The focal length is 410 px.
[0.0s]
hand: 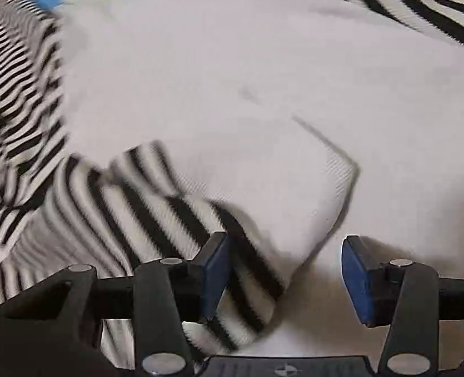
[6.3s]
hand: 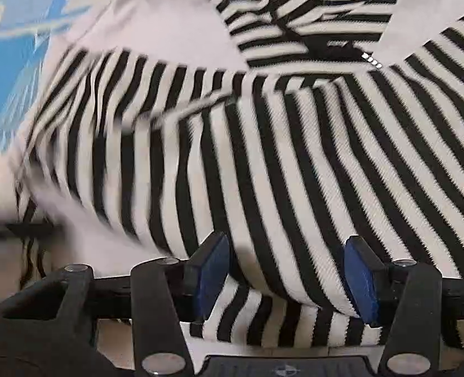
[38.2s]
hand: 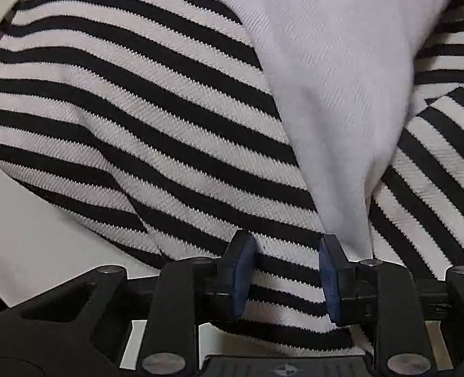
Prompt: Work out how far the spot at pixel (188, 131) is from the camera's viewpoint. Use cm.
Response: 14.9 cm.

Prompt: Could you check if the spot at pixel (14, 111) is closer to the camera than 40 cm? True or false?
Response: True.

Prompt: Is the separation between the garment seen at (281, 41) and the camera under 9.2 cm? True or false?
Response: False.

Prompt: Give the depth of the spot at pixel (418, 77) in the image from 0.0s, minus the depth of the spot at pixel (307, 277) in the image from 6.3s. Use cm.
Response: -2.9 cm.

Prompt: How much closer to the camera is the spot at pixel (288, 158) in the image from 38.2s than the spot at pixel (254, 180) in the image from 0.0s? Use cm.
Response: 4.7 cm.

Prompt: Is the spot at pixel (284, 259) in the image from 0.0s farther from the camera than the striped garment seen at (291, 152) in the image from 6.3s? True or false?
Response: False.

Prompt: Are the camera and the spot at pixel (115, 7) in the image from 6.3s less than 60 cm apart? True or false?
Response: True.

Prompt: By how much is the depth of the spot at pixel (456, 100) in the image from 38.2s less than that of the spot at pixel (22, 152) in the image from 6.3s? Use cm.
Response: 16.5 cm.

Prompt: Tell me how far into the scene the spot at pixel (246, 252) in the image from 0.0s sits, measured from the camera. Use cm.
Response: 18.0 cm.

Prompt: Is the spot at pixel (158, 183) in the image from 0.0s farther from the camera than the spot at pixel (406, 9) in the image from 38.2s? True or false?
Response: True.

